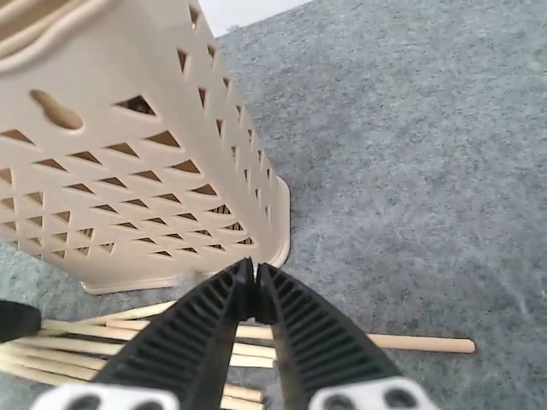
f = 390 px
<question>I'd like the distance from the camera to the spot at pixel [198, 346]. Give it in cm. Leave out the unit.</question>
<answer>9.1</answer>
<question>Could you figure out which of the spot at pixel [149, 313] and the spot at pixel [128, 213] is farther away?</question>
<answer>spot at pixel [149, 313]</answer>
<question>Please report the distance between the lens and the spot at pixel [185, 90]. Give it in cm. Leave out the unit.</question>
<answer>13.0</answer>
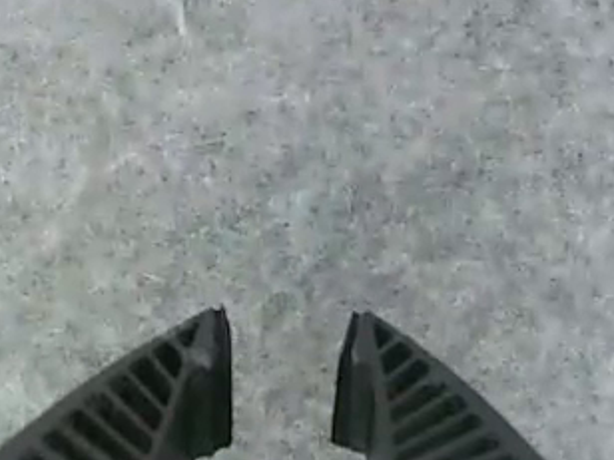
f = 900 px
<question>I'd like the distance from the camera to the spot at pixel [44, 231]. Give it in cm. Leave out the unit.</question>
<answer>18.4</answer>
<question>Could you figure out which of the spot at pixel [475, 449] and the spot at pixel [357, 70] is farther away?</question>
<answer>spot at pixel [357, 70]</answer>
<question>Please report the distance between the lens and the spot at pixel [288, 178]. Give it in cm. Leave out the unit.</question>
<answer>18.7</answer>
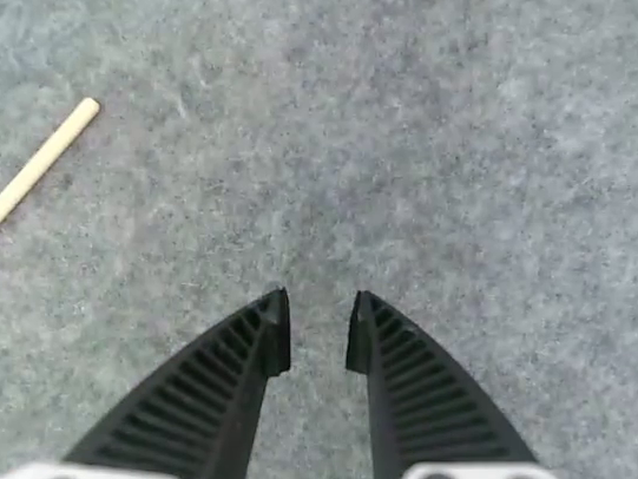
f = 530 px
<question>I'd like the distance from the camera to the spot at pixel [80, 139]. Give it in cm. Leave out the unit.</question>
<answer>17.4</answer>
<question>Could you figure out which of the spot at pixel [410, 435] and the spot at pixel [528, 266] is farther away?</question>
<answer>spot at pixel [528, 266]</answer>
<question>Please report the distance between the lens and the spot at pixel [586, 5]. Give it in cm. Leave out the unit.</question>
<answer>17.0</answer>
